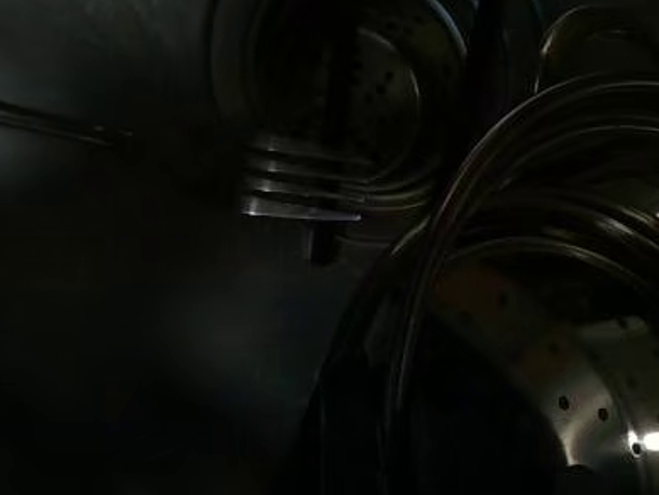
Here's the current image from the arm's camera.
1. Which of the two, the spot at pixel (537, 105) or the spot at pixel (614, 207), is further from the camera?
spot at pixel (614, 207)
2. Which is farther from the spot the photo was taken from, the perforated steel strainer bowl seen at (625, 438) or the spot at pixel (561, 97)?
perforated steel strainer bowl seen at (625, 438)
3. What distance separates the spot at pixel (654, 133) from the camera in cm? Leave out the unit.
16.6
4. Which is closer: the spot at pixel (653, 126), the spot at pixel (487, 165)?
spot at pixel (487, 165)
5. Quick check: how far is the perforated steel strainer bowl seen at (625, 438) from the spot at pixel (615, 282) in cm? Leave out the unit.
4.5
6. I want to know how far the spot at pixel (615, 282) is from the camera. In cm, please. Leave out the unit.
19.7
